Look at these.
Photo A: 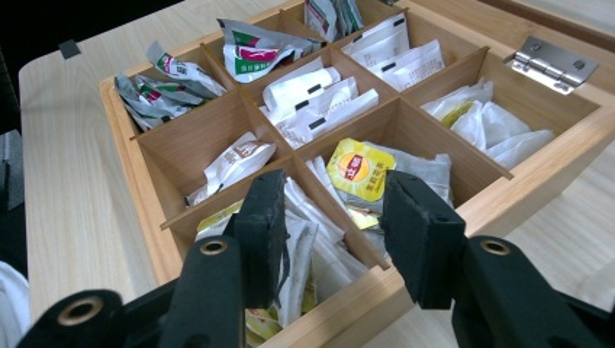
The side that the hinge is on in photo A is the right.
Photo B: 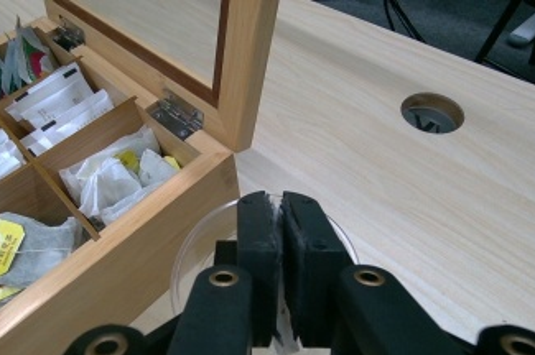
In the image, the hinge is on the left.
